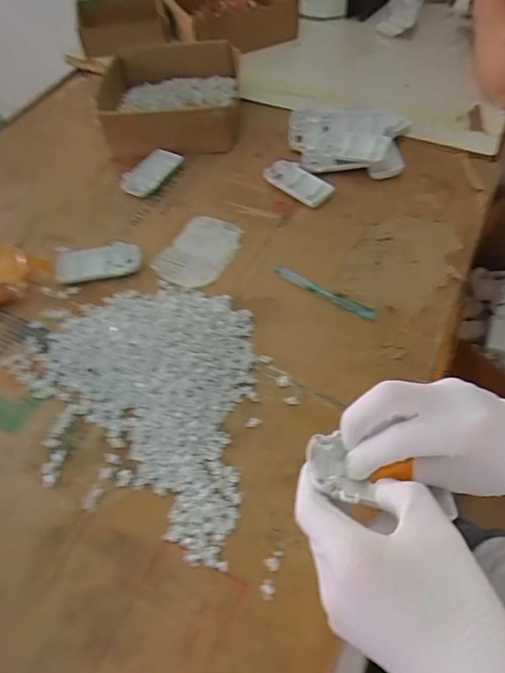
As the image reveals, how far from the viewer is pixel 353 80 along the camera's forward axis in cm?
81.8

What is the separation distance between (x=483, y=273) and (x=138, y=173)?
25.56 inches

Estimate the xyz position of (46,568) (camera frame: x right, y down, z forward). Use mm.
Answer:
(-170, 191, 370)

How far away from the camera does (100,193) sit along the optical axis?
0.602 metres

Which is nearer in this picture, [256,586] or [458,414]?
[458,414]

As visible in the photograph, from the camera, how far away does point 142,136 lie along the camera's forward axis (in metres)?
0.636

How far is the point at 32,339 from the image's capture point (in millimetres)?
495

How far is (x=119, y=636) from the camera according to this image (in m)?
0.345

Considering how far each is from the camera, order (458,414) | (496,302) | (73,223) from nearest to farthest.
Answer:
(458,414) < (73,223) < (496,302)

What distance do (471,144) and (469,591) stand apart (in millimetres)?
609

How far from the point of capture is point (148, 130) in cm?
63.1

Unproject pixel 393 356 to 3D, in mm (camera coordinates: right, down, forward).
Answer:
(148, 21, 471)

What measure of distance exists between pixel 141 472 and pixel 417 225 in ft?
1.452

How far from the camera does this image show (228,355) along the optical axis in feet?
1.522

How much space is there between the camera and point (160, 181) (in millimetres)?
623

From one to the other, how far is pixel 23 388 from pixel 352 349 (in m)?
0.344

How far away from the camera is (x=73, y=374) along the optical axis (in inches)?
18.38

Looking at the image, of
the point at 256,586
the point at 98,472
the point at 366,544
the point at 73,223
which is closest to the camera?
the point at 366,544

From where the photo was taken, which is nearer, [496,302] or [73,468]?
[73,468]

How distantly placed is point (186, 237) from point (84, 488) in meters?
0.319

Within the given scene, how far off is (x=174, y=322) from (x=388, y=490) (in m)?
0.283

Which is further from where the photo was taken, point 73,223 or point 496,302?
point 496,302

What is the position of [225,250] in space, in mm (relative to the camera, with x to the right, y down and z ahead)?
(-33, -107, 558)
